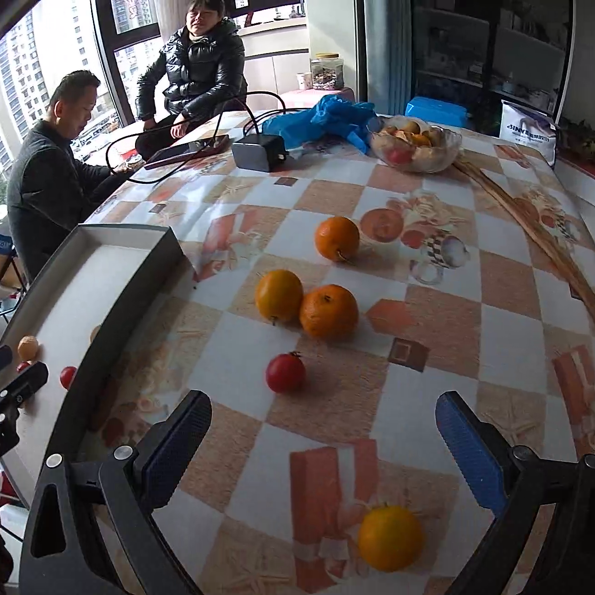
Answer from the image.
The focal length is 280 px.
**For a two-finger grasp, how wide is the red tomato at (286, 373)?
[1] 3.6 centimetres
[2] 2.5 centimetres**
2

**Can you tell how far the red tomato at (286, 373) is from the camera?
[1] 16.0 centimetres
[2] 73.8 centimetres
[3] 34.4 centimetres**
1

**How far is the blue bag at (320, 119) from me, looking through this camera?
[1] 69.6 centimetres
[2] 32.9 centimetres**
2

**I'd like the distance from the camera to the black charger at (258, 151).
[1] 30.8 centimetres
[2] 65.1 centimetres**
1

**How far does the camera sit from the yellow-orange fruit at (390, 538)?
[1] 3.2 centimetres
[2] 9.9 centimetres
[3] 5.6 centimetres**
2

